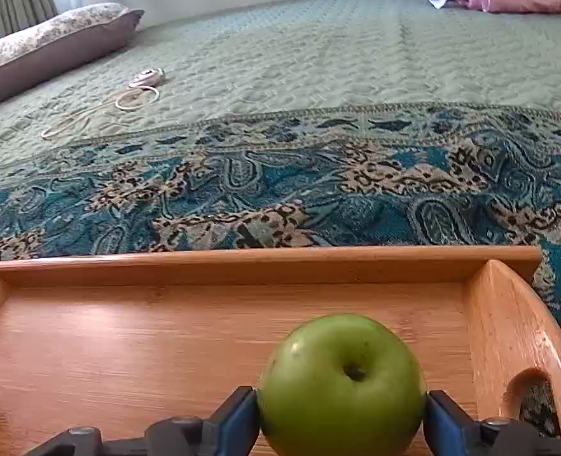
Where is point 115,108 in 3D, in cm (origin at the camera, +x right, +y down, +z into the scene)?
(-24.3, -17.7, 65.2)

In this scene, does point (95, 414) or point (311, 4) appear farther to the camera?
point (311, 4)

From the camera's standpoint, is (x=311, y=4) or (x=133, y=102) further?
(x=311, y=4)

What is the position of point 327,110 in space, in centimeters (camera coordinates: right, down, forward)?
(4.6, -11.9, 47.2)

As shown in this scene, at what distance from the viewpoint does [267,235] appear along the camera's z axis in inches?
11.97

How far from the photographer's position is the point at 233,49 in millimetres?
852

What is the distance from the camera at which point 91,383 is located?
0.720 feet

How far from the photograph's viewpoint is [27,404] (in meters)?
0.214

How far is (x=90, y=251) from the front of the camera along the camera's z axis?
0.336 m

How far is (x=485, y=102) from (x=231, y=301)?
14.19 inches

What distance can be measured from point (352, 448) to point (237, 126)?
0.410 meters

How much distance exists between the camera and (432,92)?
50.0 centimetres

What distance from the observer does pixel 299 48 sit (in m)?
0.767

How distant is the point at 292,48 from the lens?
773 mm

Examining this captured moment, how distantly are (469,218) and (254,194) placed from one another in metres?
0.159

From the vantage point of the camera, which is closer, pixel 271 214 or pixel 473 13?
pixel 271 214

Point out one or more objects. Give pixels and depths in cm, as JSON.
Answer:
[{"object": "green apple", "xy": [341, 396], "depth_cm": 11.7}]

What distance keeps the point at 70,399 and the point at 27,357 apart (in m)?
0.054
